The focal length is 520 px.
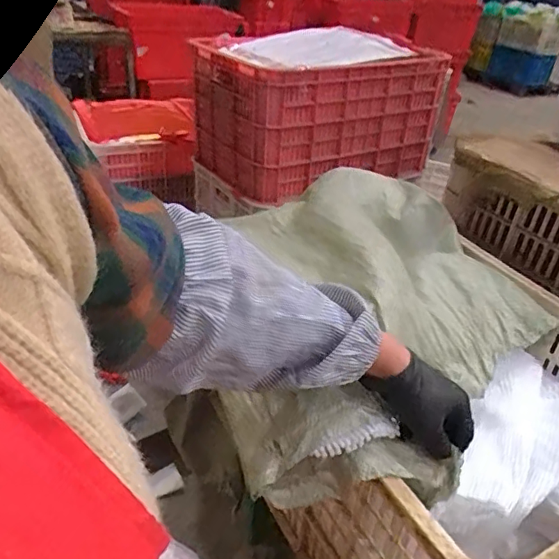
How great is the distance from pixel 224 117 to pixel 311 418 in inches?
37.02

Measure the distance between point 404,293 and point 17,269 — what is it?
508 mm

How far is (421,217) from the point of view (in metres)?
0.89

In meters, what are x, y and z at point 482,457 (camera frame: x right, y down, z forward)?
(0.226, 0.198, 0.584)

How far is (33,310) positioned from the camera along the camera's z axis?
0.609 ft

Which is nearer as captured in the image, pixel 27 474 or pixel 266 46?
pixel 27 474

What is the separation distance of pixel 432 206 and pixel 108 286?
74.4 centimetres

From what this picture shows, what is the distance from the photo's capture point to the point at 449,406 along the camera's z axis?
497 millimetres

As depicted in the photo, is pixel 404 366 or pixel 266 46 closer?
pixel 404 366

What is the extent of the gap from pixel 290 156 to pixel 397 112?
0.33 meters

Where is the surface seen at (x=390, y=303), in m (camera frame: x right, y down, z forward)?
(0.125, 0.027, 0.591)

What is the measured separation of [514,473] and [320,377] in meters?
0.28

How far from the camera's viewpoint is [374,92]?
1.27m

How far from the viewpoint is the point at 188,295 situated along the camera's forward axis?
1.222 ft

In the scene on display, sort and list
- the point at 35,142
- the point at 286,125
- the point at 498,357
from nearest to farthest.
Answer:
the point at 35,142 < the point at 498,357 < the point at 286,125

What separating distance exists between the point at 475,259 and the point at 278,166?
543 mm

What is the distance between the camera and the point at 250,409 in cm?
53.9

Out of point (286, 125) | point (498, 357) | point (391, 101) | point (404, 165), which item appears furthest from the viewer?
point (404, 165)

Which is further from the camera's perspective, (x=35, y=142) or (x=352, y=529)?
(x=352, y=529)

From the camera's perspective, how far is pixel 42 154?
20.4 cm

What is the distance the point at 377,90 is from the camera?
1.27m

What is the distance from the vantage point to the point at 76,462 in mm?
180

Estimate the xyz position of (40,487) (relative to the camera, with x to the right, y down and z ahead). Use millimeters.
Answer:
(-77, 67, 169)
